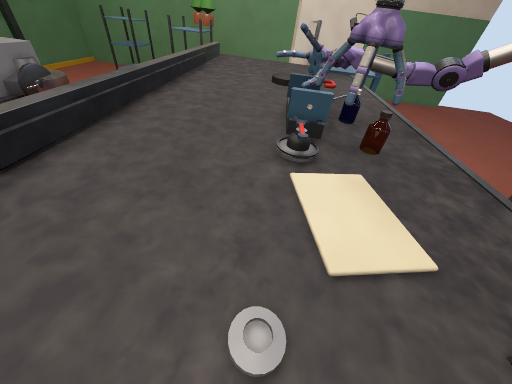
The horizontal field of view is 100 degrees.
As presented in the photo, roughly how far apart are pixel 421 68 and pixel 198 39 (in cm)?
515.0

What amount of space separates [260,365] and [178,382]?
0.088 meters

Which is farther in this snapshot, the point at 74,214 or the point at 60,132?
the point at 60,132

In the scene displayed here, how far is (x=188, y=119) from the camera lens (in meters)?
0.765

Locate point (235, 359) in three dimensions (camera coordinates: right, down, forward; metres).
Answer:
(-0.023, 0.185, 0.236)

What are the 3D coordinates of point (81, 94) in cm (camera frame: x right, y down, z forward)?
(-50.7, -28.3, 61.9)

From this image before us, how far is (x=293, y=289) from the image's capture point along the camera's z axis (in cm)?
31.7

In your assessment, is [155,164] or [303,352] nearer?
[303,352]

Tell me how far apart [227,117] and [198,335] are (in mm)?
724

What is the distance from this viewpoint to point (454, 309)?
31.9 centimetres

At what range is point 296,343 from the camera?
26.4cm

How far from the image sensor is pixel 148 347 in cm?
24.6

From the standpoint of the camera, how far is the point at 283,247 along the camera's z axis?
0.375m

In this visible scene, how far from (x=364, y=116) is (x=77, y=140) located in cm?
110.2

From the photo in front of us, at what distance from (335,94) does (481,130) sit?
15.260 ft

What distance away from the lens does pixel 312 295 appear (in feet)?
1.028

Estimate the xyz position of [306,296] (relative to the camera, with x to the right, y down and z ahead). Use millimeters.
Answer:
(74, 153, 311)

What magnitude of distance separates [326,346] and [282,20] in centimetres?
549.6

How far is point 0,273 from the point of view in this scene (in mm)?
293

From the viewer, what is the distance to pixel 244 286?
0.313 m

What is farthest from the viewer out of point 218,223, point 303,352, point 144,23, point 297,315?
point 144,23

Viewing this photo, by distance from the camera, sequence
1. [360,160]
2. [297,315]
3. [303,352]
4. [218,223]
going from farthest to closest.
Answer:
[360,160] > [218,223] > [297,315] > [303,352]
